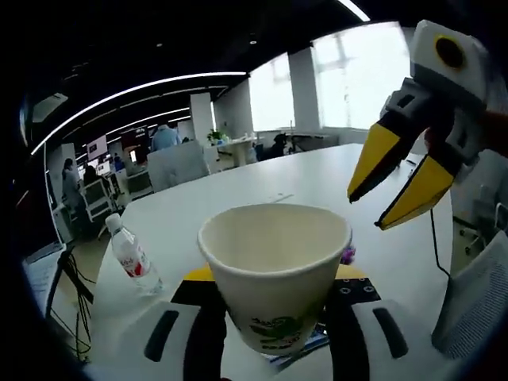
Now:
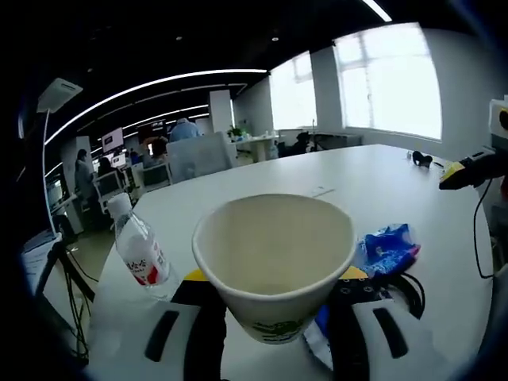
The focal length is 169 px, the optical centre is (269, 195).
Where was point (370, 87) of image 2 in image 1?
[347, 88]
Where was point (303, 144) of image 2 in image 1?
[281, 145]
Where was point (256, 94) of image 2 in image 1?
[236, 97]
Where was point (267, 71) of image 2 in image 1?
[247, 73]
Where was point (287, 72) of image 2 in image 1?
[266, 74]
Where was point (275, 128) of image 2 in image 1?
[255, 129]
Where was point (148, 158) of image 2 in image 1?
[131, 165]
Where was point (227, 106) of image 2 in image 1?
[207, 109]
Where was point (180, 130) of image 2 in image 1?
[161, 137]
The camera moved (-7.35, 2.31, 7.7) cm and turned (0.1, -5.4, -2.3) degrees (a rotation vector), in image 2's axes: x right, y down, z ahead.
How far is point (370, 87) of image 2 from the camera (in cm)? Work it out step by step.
In image 1: (347, 88)
Lens distortion: too large to triangulate
Depth: about 183.3 cm
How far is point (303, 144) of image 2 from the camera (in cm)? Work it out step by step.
In image 1: (281, 145)
Lens distortion: small
Without the rotation = (281, 145) rotated by (-0.1, 5.4, 2.3) degrees = (299, 146)
Shift in x = 299 - 303 = -4 px, too small to triangulate
Depth: about 257.1 cm
